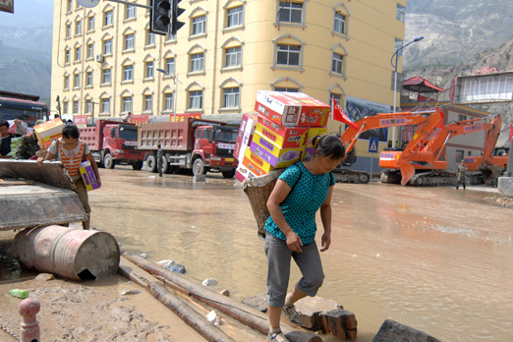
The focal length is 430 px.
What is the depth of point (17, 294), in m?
3.885
